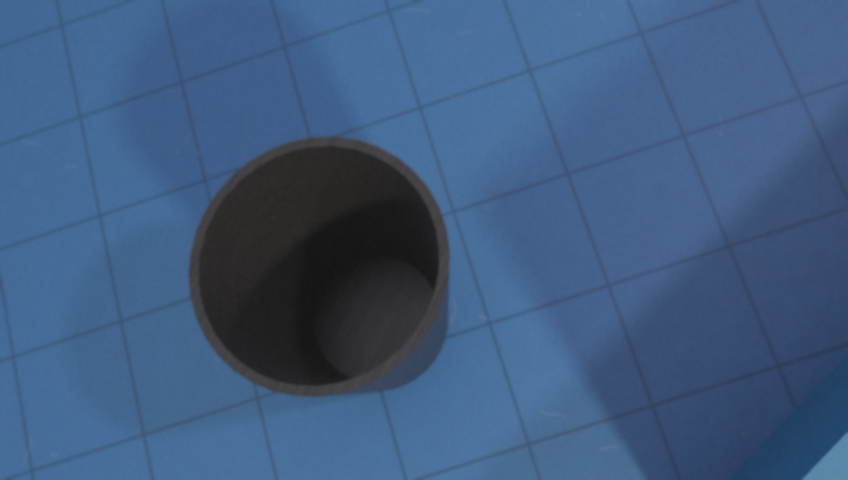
Tell which is farther away: the surface at 70,51 or the cup located at 323,270. Answer: Of the surface at 70,51 and the cup located at 323,270, the more remote from the camera is the surface at 70,51.
I'm wondering how far the surface at 284,37 is from the cup located at 323,270. Report lengths in centimeters. Answer: As the crow flies, the cup located at 323,270 to the surface at 284,37 is 10.6 cm.
Where along the depth axis is the surface at 678,256, counting from the camera? Report lengths in centimeters. Answer: The camera sees the surface at 678,256 at a depth of 34.6 cm.
What's the distance from my viewpoint to the surface at 359,344? Report lengths in centimeters. Answer: The z-distance from the camera to the surface at 359,344 is 35.0 cm.
Which is further off, the surface at 191,218 or the surface at 802,428? Answer: Of the surface at 191,218 and the surface at 802,428, the more remote from the camera is the surface at 191,218.
Checking: how far is the surface at 498,371 from my camera right now? Report lengths in centimeters. Answer: Seen from the camera, the surface at 498,371 lies at a depth of 34.4 cm.
Distance of the surface at 359,344 relative to the surface at 191,218? Report lengths in centimeters. Answer: The surface at 191,218 and the surface at 359,344 sit about 8.8 cm from each other.
What is the depth value of the surface at 284,37? Report lengths in centimeters. Answer: The distance from the camera to the surface at 284,37 is 39.3 cm.
